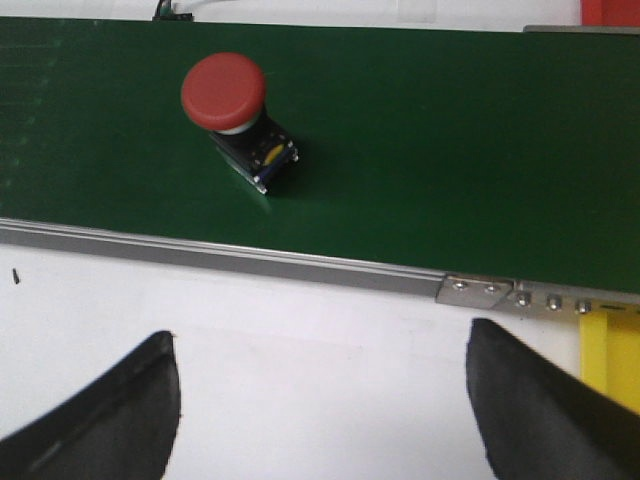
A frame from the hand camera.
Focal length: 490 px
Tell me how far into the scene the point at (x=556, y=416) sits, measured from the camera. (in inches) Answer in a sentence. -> From where the picture was taken, the point at (x=556, y=416) is about 3.0 inches away.
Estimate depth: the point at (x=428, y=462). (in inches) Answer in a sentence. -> Relative to the camera, the point at (x=428, y=462) sits at a depth of 11.3 inches.
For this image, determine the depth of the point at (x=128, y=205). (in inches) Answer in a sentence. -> The point at (x=128, y=205) lies at roughly 11.4 inches from the camera.
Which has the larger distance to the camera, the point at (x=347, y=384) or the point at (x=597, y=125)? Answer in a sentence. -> Given the point at (x=347, y=384) and the point at (x=597, y=125), the farther one from the lens is the point at (x=347, y=384).
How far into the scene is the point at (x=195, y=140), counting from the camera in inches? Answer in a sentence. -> The estimated depth of the point at (x=195, y=140) from the camera is 11.7 inches.
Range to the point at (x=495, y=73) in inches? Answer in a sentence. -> The distance between the lens and the point at (x=495, y=73) is 11.2 inches.
